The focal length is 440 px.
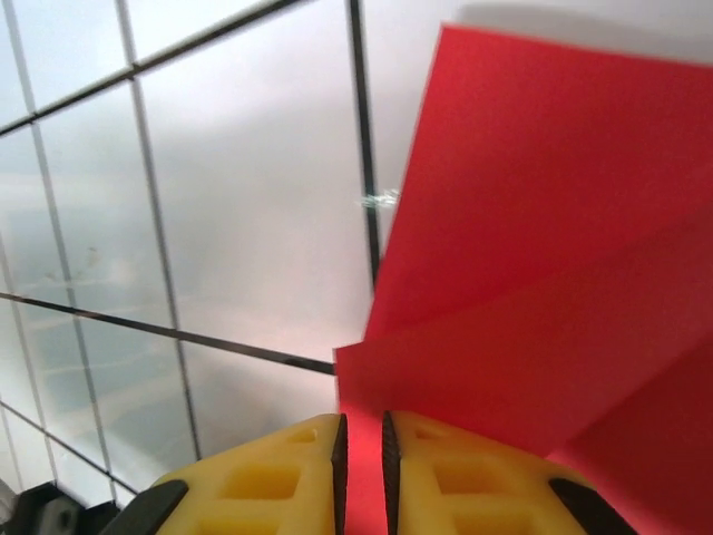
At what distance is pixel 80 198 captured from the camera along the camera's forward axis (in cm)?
20.6

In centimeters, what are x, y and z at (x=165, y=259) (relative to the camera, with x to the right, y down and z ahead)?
(-7.4, -0.5, 17.1)

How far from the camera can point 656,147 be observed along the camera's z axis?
0.067 metres

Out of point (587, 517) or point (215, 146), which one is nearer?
point (587, 517)

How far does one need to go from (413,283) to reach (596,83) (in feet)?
0.169

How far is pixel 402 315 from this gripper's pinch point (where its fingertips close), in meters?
0.027

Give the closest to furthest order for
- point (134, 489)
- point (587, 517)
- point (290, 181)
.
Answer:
1. point (587, 517)
2. point (290, 181)
3. point (134, 489)

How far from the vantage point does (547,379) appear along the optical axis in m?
0.073

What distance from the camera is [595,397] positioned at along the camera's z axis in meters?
0.071

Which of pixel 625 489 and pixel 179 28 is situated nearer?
pixel 625 489

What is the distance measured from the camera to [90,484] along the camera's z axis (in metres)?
0.280

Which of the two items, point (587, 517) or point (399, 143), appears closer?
point (587, 517)

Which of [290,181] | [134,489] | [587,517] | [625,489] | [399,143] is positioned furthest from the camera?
[134,489]

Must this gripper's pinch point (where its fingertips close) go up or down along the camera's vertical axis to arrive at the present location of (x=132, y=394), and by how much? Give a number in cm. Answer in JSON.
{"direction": "down", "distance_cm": 2.5}

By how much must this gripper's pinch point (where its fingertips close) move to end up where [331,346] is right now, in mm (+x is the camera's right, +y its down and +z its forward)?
(-9, -13, 34)

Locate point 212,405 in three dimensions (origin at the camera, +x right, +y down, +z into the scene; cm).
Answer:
(-5.7, 5.2, 17.3)

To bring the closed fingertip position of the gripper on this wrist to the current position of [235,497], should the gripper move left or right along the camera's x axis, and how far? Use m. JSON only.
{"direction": "left", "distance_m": 0.019}

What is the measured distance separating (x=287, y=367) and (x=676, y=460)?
0.332 feet

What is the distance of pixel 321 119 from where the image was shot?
0.371 feet

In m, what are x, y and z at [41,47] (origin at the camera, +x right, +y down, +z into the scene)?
(-0.143, -0.102, 0.198)

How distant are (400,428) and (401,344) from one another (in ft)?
0.050

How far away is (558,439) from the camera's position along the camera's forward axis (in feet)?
0.249

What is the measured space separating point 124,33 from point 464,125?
5.47 inches

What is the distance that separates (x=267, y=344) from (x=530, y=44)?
0.362 feet

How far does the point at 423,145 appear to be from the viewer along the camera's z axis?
93 mm

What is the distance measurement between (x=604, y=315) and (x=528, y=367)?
0.015 metres

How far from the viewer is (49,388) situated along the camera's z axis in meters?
0.290
